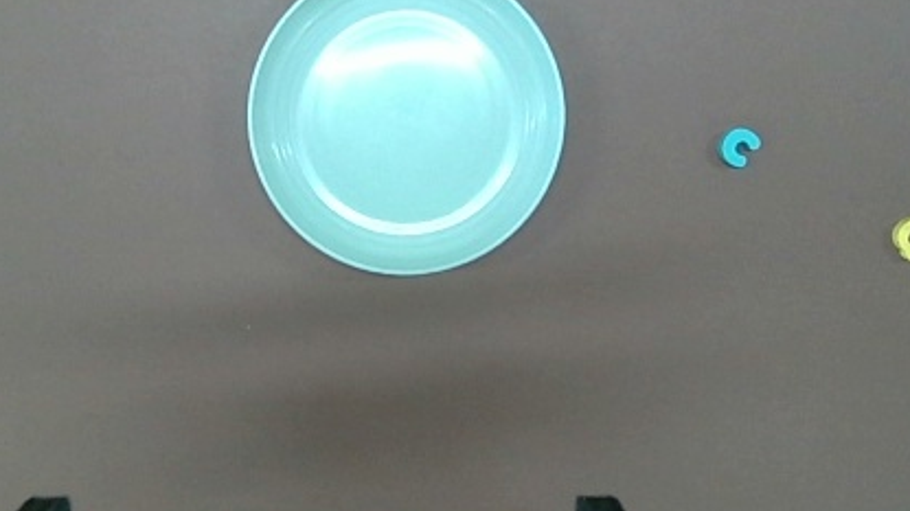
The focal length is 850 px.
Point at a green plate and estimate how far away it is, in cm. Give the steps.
Location: (404, 112)
Edges: (248, 116), (564, 116)
Apparent span = 564 - 248 = 316 px
Real span ≈ 19.8 cm
Distance from the camera = focal length · real span / apparent span = 850 · 19.8 / 316 = 53.3 cm
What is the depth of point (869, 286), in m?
0.559
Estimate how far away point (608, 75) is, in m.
0.551
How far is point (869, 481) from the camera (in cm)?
57.1
